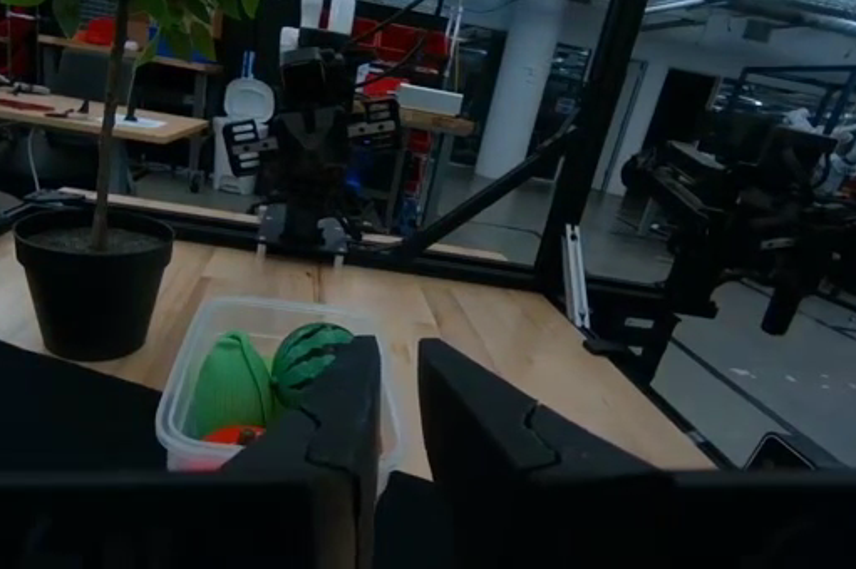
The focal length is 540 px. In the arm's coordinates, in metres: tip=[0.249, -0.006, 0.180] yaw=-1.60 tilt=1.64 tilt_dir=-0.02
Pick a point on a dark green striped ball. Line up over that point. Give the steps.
Dark green striped ball: at (307, 350)
Spot straight below the gripper: below the picture
Gap right in the picture ~ -0.019 m
Gap up in the picture ~ 0.200 m
Picture right, in the arm's axes = (cos(yaw), sin(yaw)) = (cos(-1.60), sin(-1.60)) = (-0.029, -1.000)
Picture up, in the arm's axes = (-sin(yaw), cos(yaw)) = (1.000, -0.029)
Move = gap right * picture right + gap up * picture up = -0.019 * (-0.029, -1.000) + 0.200 * (1.000, -0.029) = (0.201, 0.013) m
Goal = tip + move = (0.249, -0.006) + (0.201, 0.013) = (0.450, 0.007) m
Length of the move = sqrt(0.201**2 + 0.013**2) = 0.201 m
Lined up before the move (within 0.02 m)? 0.201 >= 0.02, so no
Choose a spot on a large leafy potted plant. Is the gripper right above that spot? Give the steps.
Large leafy potted plant: at (76, 256)
Spot straight below the gripper: below the picture
Gap right in the picture ~ -0.199 m
Gap up in the picture ~ 0.287 m
Picture right, in the arm's axes = (cos(yaw), sin(yaw)) = (cos(-1.60), sin(-1.60)) = (-0.029, -1.000)
Picture up, in the arm's axes = (-sin(yaw), cos(yaw)) = (1.000, -0.029)
Move = gap right * picture right + gap up * picture up = -0.199 * (-0.029, -1.000) + 0.287 * (1.000, -0.029) = (0.293, 0.191) m
Goal = tip + move = (0.249, -0.006) + (0.293, 0.191) = (0.542, 0.185) m
Length of the move = sqrt(0.293**2 + 0.191**2) = 0.350 m
Lined up (within 0.02 m)? 0.350 >= 0.02, so no
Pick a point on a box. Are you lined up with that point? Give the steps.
Box: at (267, 318)
Spot straight below the gripper: below the picture
Gap right in the picture ~ -0.053 m
Gap up in the picture ~ 0.286 m
Picture right, in the arm's axes = (cos(yaw), sin(yaw)) = (cos(-1.60), sin(-1.60)) = (-0.029, -1.000)
Picture up, in the arm's axes = (-sin(yaw), cos(yaw)) = (1.000, -0.029)
Move = gap right * picture right + gap up * picture up = -0.053 * (-0.029, -1.000) + 0.286 * (1.000, -0.029) = (0.288, 0.045) m
Goal = tip + move = (0.249, -0.006) + (0.288, 0.045) = (0.537, 0.039) m
Length of the move = sqrt(0.288**2 + 0.045**2) = 0.291 m
Lined up (within 0.02 m)? 0.291 >= 0.02, so no
